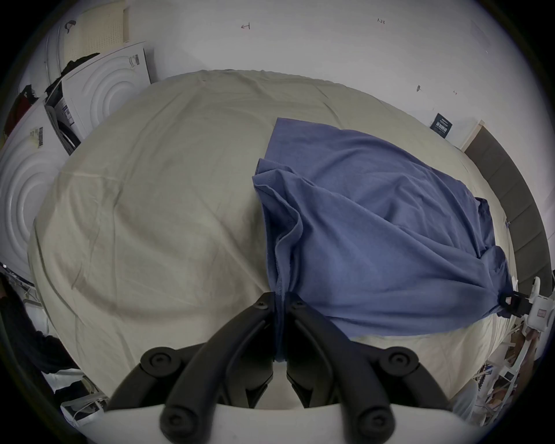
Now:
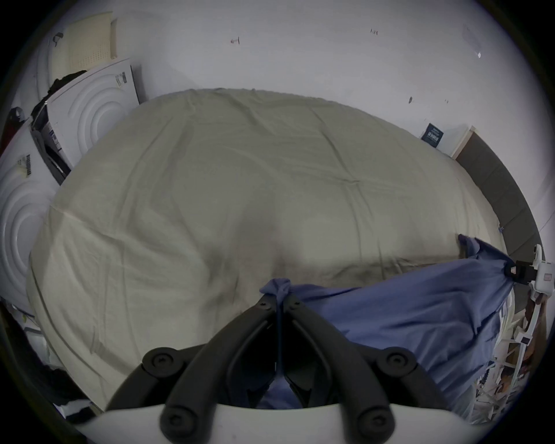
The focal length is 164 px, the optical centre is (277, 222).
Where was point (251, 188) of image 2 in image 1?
[251, 136]
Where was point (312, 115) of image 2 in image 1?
[317, 91]
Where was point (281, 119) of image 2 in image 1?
[287, 91]
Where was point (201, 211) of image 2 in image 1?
[202, 152]
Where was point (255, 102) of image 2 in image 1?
[263, 79]
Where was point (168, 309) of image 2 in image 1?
[154, 235]
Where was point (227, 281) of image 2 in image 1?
[217, 207]
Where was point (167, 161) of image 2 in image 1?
[175, 120]
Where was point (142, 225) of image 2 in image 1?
[145, 167]
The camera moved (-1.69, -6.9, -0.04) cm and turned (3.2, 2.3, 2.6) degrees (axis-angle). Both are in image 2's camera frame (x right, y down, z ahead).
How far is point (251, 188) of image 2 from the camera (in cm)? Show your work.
In image 1: (251, 136)
Lens distortion: too large to triangulate
Estimated depth ≈ 23.8 cm
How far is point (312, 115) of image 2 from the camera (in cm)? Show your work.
In image 1: (317, 91)
Lens distortion: too large to triangulate
Estimated depth ≈ 43.9 cm
